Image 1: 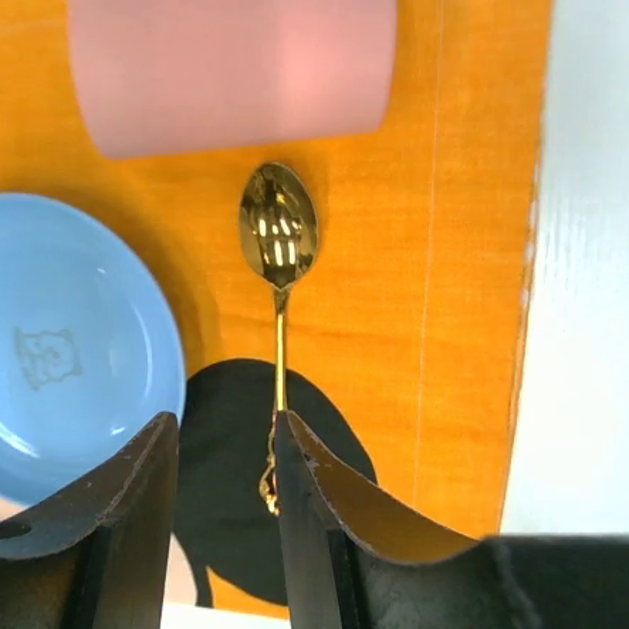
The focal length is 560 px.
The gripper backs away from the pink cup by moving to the right.
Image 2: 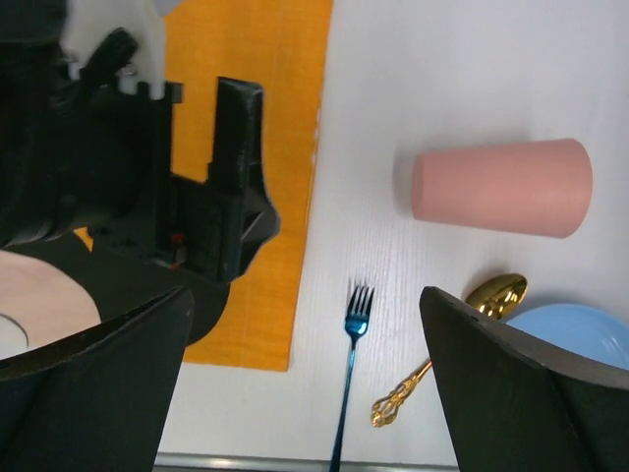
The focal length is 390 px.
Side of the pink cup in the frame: right.
